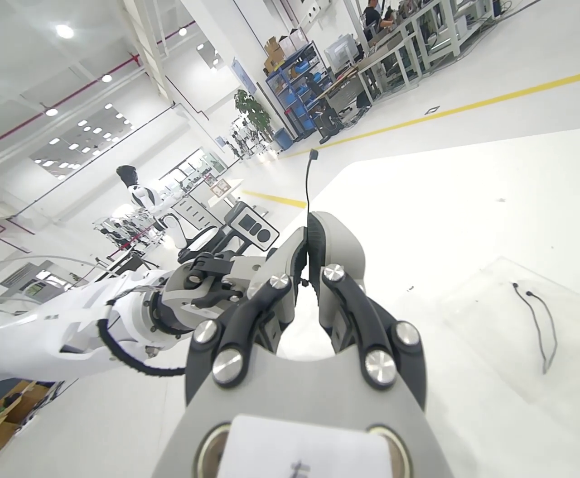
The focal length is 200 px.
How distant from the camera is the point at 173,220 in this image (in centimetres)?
262.7

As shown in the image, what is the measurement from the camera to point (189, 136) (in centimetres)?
575.1

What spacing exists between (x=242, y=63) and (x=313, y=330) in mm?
5197

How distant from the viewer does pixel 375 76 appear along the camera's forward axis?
3.644m

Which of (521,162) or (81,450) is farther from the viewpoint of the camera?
(81,450)

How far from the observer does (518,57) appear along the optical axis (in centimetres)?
198.3

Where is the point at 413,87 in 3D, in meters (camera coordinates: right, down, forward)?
(1.654, -2.119, 3.131)

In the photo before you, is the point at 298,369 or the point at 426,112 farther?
the point at 426,112

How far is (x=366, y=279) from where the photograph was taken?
1.206 feet

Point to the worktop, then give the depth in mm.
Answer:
(454, 204), 372 mm

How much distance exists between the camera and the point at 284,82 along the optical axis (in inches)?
168.20

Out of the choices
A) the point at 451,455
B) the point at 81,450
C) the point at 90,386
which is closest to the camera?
the point at 451,455

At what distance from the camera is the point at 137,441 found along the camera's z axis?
4.332 ft

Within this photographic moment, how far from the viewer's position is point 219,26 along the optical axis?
3.714 m

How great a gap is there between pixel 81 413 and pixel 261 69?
575.8 centimetres

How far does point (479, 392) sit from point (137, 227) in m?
5.853

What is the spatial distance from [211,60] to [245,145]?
224.5 centimetres

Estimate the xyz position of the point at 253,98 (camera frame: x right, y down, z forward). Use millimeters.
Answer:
(-1333, -3059, 4934)
